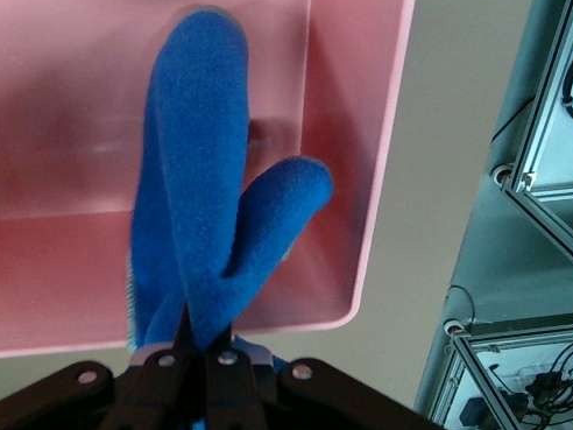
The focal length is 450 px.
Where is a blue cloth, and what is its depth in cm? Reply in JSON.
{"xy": [209, 241], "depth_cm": 14.5}
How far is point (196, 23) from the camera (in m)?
0.199
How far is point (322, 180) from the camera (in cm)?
18.3
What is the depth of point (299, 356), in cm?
41.0
